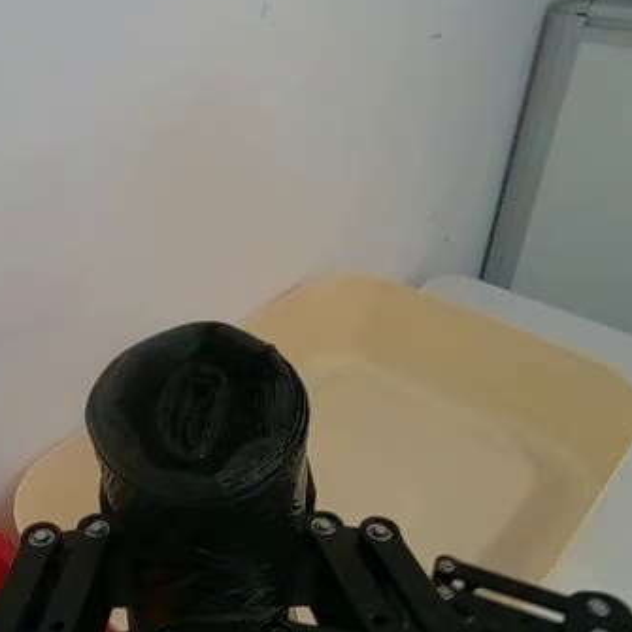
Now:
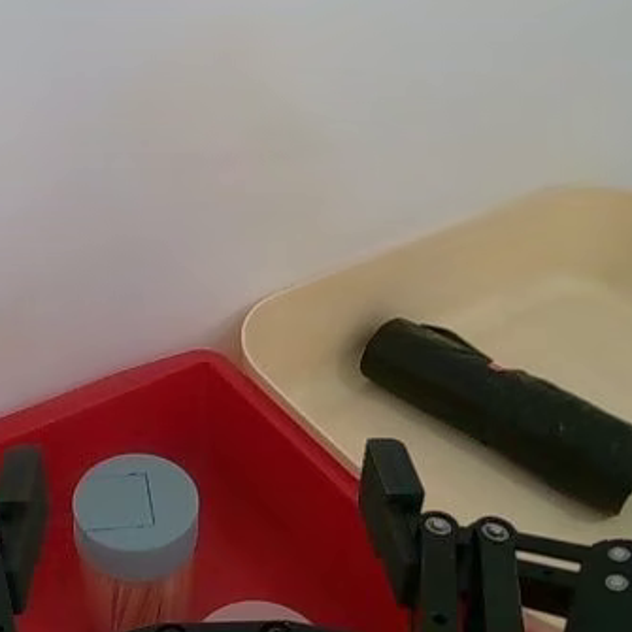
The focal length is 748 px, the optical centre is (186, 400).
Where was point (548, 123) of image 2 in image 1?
[276, 235]
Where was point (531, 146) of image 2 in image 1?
[266, 256]
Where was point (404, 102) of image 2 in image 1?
[127, 260]
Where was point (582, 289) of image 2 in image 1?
[347, 363]
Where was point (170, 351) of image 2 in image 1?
out of view
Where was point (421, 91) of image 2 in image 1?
[142, 246]
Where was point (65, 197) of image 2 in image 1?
out of view
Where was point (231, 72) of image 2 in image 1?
out of view
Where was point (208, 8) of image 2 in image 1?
out of view
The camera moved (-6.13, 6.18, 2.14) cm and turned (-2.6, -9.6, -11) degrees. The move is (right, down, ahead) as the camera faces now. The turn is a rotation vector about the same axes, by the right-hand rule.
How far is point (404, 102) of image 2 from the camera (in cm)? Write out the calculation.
Match in image 1: (127, 260)
Lens distortion: small
Without the rotation = (127, 260) rotated by (2.6, 9.6, 11) degrees = (283, 227)
Shift in y = 227 − 102 = 125 px
Pixels from centre = 227 − 400 = -173 px
Depth = (focal length × move down − pixels from centre × move ahead) / shift = (748 × 6.18 − (-173) × 2.14) / 125 = (4622.64 − (-370.22)) / 125 = 4992.86 / 125 = 39.9 cm
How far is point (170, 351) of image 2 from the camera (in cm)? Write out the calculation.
Match in image 1: out of view, so can't triangulate
Estimated depth ≈ 40.0 cm
